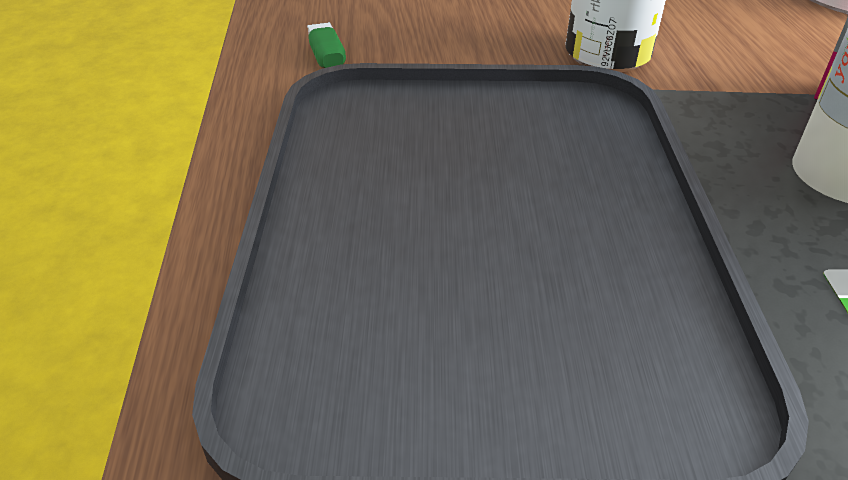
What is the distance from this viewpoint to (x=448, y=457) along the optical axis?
0.844 feet

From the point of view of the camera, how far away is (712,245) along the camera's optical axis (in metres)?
0.338

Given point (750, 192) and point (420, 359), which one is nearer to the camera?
point (420, 359)

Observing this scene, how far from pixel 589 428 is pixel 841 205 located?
21.3cm

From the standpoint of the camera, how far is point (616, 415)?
0.271 metres

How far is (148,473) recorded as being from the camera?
0.258 metres

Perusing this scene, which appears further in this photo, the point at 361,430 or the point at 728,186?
the point at 728,186

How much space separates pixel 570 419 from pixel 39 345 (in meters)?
1.034

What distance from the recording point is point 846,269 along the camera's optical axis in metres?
0.338

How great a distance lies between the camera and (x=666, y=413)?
0.272 m

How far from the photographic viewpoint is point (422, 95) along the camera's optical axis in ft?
1.487

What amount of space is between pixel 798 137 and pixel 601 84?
4.84 inches

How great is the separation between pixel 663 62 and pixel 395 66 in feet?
0.633

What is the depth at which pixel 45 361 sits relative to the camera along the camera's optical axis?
1.051 meters

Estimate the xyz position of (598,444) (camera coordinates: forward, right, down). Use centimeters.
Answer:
(26.2, 6.5, 7.6)

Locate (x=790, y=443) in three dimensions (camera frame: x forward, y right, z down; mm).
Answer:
(253, 131, 73)

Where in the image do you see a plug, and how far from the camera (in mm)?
(326, 45), 484 mm

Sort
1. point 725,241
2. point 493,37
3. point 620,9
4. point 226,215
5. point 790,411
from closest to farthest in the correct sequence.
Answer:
point 790,411
point 725,241
point 226,215
point 620,9
point 493,37
